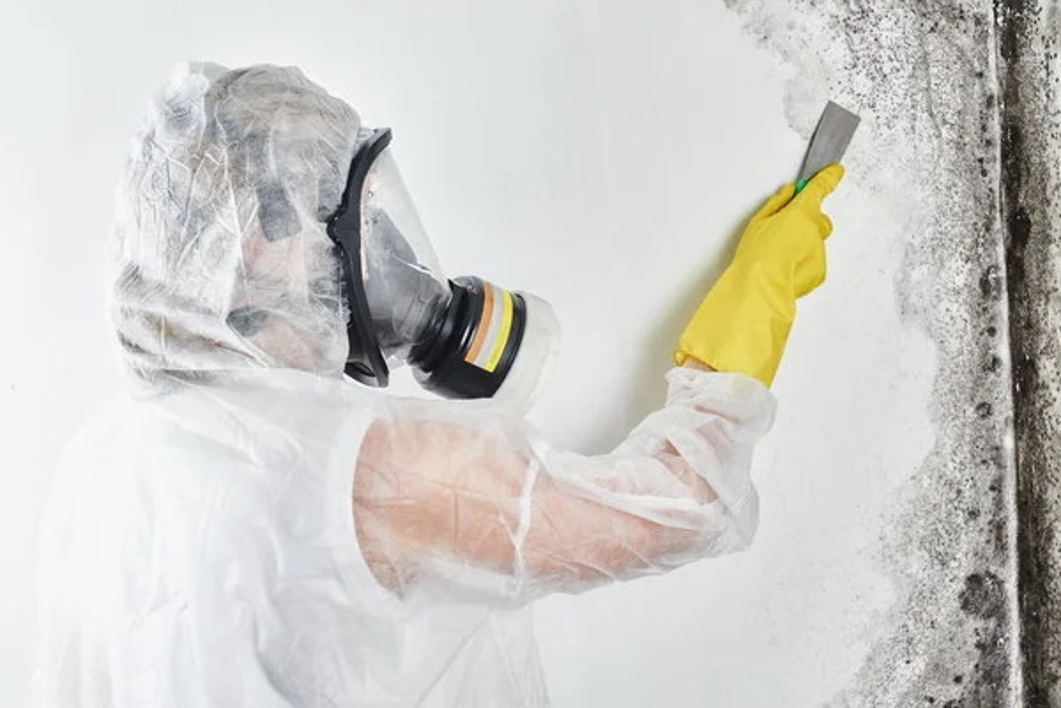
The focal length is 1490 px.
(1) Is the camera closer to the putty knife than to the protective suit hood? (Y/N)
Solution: N
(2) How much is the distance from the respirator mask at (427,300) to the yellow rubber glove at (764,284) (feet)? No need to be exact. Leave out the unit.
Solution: 1
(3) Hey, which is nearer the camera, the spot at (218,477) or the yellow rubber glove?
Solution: spot at (218,477)
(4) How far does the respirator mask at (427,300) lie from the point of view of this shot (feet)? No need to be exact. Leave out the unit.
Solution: 4
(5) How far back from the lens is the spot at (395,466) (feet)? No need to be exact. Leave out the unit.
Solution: 4
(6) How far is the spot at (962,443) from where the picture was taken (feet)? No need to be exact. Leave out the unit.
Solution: 5
